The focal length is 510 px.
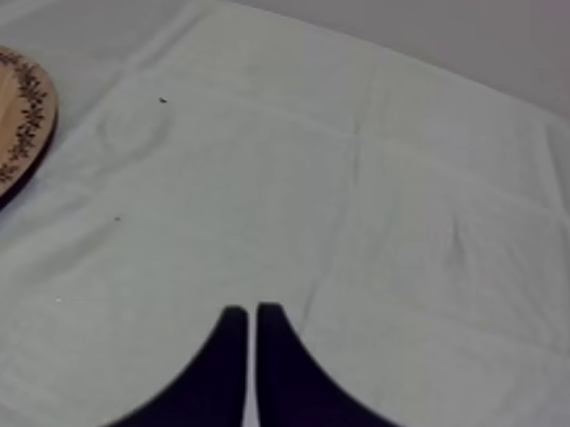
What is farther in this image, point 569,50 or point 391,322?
point 569,50

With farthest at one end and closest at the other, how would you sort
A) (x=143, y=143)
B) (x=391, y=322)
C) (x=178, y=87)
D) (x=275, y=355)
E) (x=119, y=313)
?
(x=178, y=87) → (x=143, y=143) → (x=391, y=322) → (x=119, y=313) → (x=275, y=355)

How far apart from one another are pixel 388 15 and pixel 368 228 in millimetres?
314

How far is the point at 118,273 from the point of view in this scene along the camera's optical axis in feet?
0.975

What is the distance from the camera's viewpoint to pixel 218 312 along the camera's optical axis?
11.60 inches

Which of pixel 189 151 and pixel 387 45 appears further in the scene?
pixel 387 45

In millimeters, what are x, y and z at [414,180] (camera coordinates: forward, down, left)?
(421, -28, -110)

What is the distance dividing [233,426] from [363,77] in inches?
19.34

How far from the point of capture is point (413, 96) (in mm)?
518

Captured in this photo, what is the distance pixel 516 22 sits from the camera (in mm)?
534

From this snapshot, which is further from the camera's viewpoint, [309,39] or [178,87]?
[309,39]

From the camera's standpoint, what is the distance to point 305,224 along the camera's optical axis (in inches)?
14.15

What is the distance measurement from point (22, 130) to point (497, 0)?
51.6 cm

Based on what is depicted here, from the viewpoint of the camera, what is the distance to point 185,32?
50.6cm

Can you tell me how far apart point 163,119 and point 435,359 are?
0.908 feet

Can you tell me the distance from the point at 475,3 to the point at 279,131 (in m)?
0.306

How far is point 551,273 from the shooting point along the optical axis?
1.261ft

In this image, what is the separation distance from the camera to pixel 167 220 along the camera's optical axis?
0.334 m

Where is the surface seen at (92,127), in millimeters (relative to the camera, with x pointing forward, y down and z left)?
(377, -67, 151)

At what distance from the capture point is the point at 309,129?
43.7 cm

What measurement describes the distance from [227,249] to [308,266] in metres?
0.055

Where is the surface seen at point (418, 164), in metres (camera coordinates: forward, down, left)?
(0.439, -0.043, -0.118)

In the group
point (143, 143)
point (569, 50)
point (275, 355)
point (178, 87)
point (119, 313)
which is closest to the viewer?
point (275, 355)
